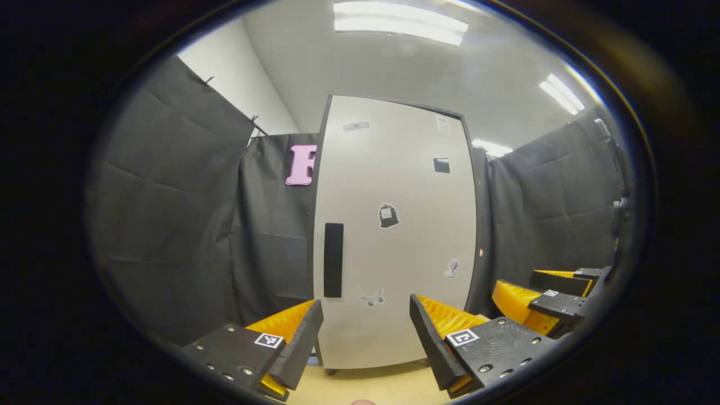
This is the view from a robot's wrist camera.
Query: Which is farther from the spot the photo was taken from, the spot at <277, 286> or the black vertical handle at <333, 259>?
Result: The spot at <277, 286>
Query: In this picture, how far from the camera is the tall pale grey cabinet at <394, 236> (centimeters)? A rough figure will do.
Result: 35 cm
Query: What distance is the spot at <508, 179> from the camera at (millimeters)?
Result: 1025 mm
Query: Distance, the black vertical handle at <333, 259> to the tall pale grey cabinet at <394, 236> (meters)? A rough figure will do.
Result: 0.13 m
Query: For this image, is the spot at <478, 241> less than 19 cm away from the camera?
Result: No
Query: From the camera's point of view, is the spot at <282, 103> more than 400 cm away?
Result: No
